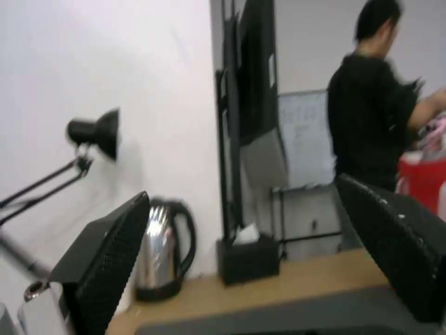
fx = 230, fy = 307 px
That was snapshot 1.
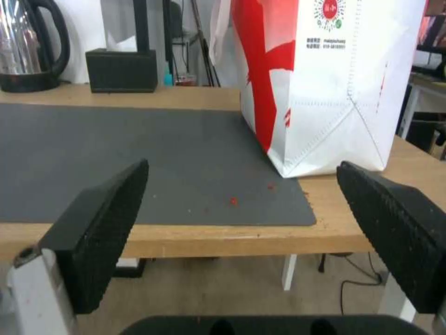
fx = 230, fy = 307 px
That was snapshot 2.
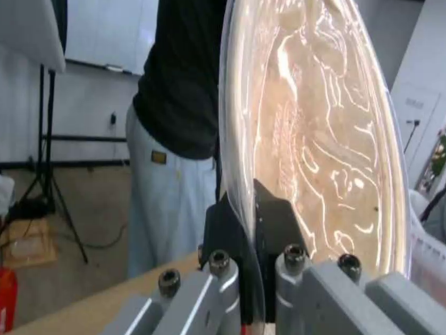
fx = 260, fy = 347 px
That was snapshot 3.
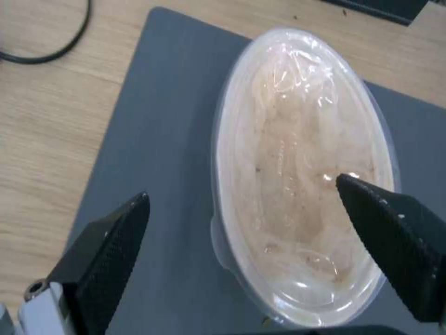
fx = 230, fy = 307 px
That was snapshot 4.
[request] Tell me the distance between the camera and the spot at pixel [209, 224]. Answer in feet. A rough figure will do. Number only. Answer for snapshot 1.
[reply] 3
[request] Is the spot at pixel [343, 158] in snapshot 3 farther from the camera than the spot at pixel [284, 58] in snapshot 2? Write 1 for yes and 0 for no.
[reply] 0
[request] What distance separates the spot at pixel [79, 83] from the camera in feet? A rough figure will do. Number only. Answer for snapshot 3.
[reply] 7
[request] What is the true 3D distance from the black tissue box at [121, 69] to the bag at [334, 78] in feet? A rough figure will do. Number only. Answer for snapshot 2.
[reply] 2
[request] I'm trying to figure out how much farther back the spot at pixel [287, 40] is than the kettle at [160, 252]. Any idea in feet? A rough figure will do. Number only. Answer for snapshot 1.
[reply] 7
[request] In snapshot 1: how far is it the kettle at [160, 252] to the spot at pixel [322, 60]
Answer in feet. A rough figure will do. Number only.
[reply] 9
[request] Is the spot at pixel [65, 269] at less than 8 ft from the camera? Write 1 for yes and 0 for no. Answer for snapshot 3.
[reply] 1
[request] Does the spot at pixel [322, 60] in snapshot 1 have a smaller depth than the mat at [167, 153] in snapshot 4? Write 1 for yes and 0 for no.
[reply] 0
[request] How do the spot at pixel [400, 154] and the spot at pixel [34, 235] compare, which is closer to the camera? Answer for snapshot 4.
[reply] spot at pixel [34, 235]
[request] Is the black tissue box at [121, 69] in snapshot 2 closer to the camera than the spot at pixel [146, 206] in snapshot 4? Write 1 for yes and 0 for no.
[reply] 0
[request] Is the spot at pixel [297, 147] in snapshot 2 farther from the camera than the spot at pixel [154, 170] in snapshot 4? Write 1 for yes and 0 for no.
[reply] 1
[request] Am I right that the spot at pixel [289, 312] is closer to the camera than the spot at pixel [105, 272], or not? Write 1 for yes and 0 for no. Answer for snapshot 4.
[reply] 0
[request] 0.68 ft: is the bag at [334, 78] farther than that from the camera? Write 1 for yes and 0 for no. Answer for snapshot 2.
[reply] 1
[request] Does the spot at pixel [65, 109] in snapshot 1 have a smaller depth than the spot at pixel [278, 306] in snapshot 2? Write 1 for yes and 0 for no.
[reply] 1
